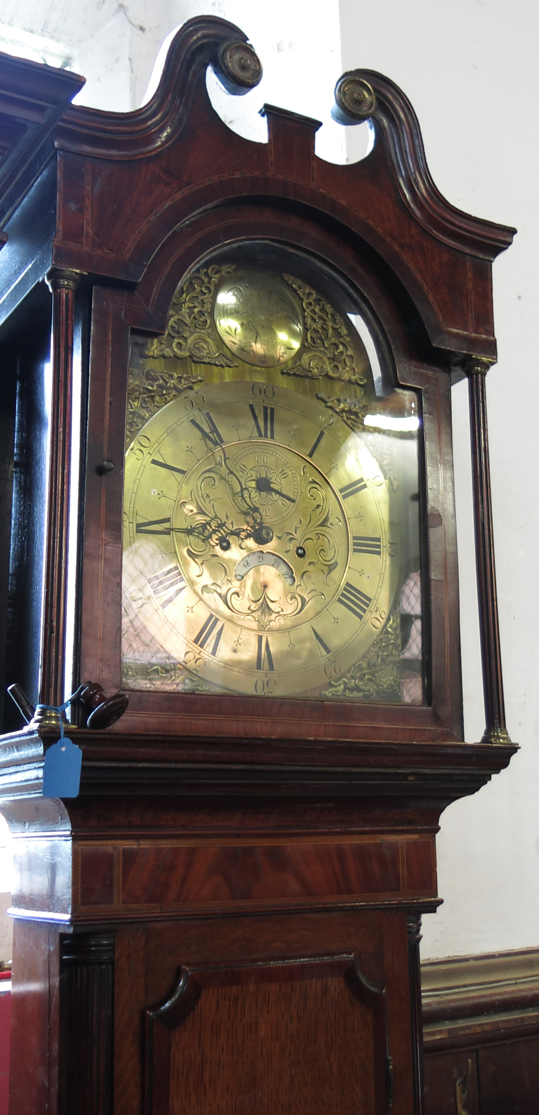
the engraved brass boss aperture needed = 0.11 m
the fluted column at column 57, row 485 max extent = 0.40 m
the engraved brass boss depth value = 1.76 m
